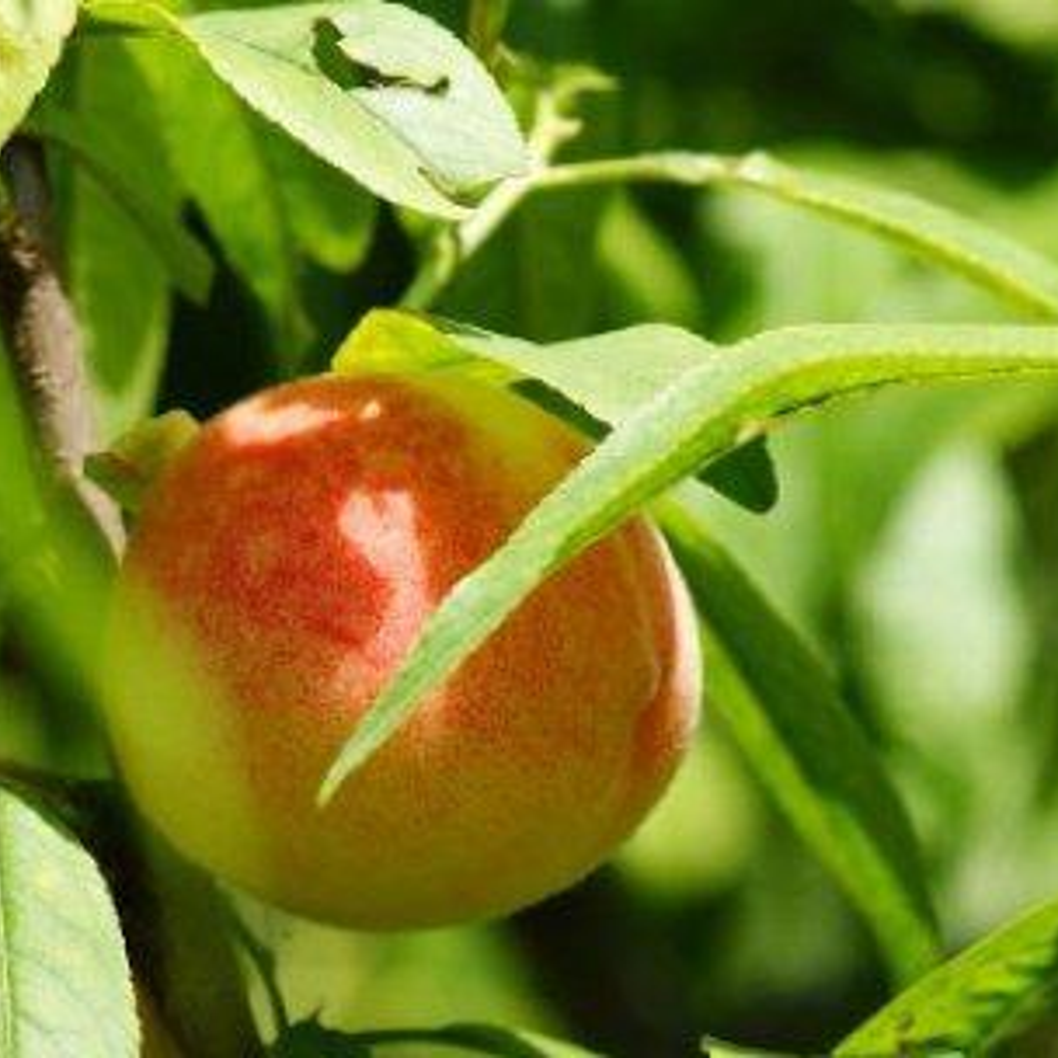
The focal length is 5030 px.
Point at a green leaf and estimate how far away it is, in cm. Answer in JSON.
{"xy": [875, 217], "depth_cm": 59.0}
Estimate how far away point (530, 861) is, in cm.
52.9
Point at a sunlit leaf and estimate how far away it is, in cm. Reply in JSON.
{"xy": [809, 749], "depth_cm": 62.1}
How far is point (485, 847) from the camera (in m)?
0.522
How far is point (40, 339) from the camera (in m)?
0.541
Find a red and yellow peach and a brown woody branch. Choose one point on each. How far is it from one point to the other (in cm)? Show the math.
Red and yellow peach: pixel (328, 635), depth ≈ 51.5 cm
Brown woody branch: pixel (40, 325), depth ≈ 54.0 cm
Offset in the image plane ≈ 4.5 cm
Depth offset = 54.0 - 51.5 = 2.5 cm
Distance = √(offset in the image plane² + depth offset²) = √(4.5² + 2.5²) = 5.1 cm
